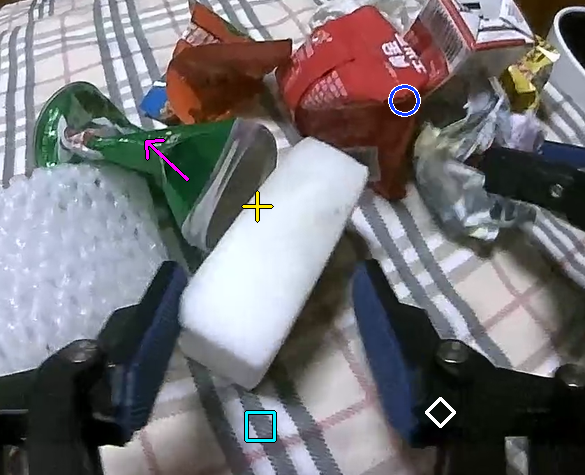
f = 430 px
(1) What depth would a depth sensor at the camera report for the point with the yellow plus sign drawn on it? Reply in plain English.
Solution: About 12.2 cm from the camera.
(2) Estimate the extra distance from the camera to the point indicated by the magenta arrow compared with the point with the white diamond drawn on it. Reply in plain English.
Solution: Close to 4.5 cm.
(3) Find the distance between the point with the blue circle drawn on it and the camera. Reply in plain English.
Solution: Maybe 15.5 cm.
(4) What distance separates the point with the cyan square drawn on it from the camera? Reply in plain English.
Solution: Roughly 13.6 cm from the viewpoint.
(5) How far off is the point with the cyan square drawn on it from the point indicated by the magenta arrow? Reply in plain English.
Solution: approx 9.8 cm
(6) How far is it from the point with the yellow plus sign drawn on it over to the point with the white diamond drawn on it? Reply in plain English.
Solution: About 7.6 cm apart.
